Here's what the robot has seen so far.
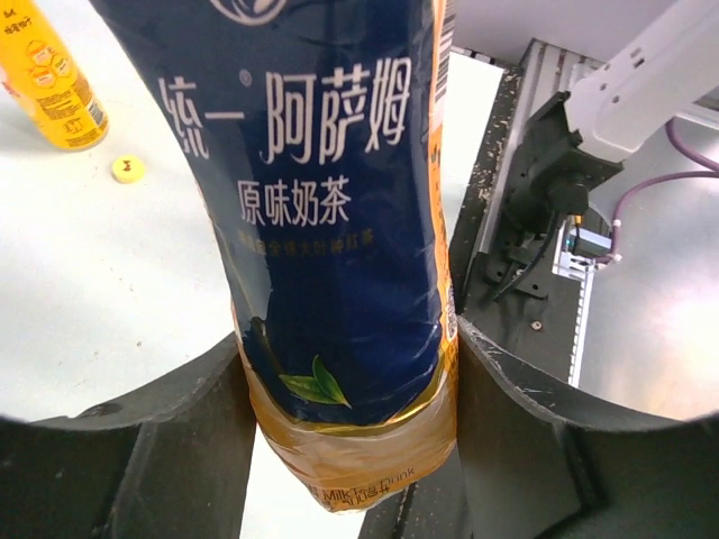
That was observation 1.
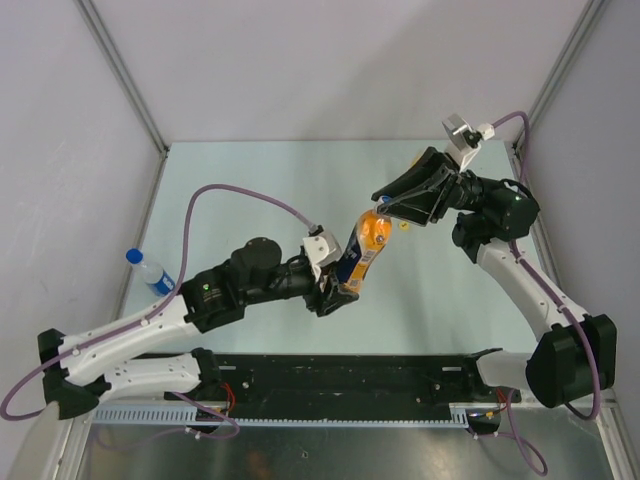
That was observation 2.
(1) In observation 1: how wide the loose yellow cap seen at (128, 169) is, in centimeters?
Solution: Roughly 3.3 cm.
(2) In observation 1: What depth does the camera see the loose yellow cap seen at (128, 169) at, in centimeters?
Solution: Roughly 47.6 cm.
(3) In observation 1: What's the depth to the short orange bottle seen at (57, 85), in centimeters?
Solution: Roughly 41.8 cm.
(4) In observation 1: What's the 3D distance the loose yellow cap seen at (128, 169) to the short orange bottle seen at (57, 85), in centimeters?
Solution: Roughly 9.7 cm.
